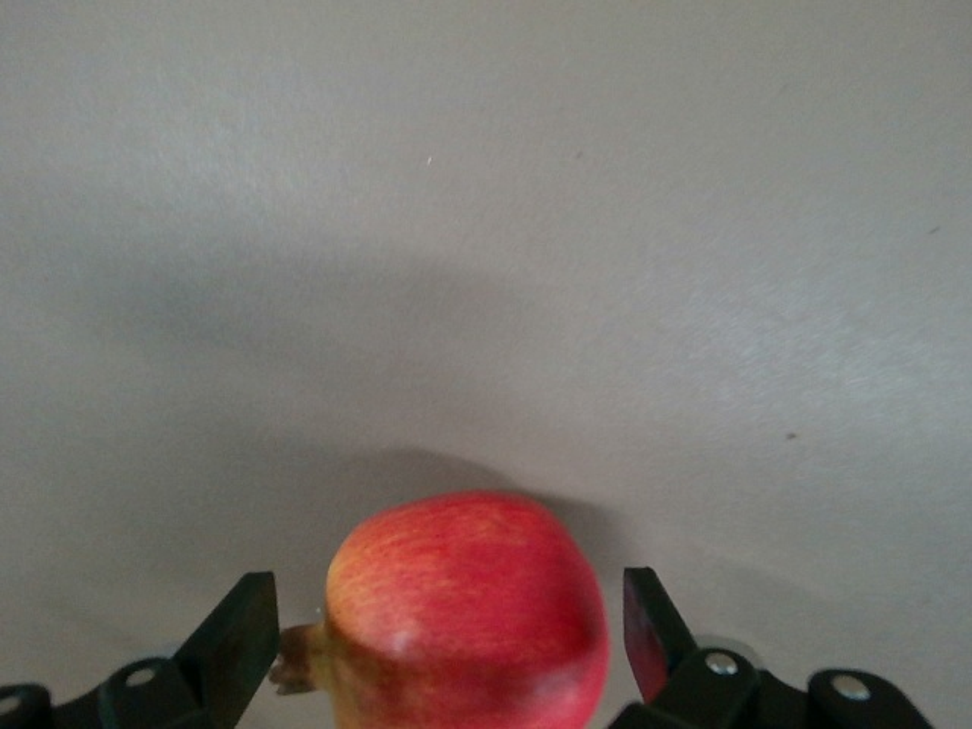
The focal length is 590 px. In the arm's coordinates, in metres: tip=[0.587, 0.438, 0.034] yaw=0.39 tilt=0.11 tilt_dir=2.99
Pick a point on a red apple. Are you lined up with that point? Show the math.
Red apple: at (463, 608)
Spot straight below the gripper: (451, 580)
Error right in the image: about 0.007 m
Error up in the image: about 0.007 m (as if seen from straight overhead; perspective puts the point's pixel below the landing spot)
Image right, in the arm's axes = (cos(yaw), sin(yaw)) = (cos(0.39), sin(0.39)) = (0.925, 0.380)
Image up, in the arm's axes = (-sin(yaw), cos(yaw)) = (-0.380, 0.925)
Move = error right * image right + error up * image up = 0.007 * (0.925, 0.380) + 0.007 * (-0.380, 0.925) = (0.004, 0.009) m
New position = tip + move = (0.587, 0.438) + (0.004, 0.009) = (0.591, 0.447) m
Distance to move = sqrt(0.004^2 + 0.009^2) = 0.010 m
Lined up (within 0.02 m)? 0.010 < 0.02, so yes
